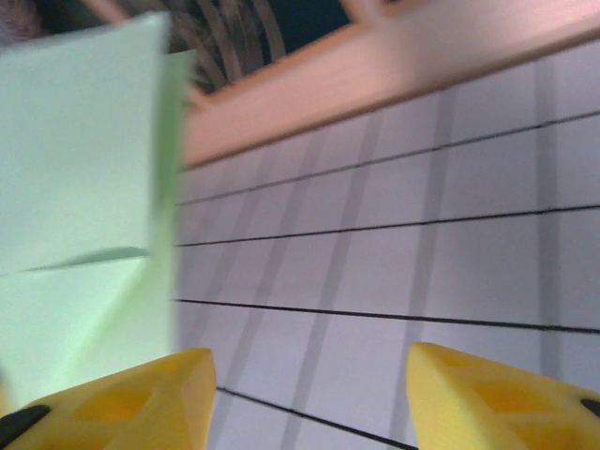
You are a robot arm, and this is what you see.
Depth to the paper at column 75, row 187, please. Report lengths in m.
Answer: 0.134 metres
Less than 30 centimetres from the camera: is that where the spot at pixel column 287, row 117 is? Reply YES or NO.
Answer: NO
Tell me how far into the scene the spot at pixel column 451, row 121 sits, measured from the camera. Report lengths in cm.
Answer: 42.5 centimetres
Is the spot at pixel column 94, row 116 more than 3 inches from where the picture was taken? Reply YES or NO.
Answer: YES
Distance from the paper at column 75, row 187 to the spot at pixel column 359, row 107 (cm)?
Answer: 48.3 centimetres
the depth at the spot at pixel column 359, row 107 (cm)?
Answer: 55.3 centimetres
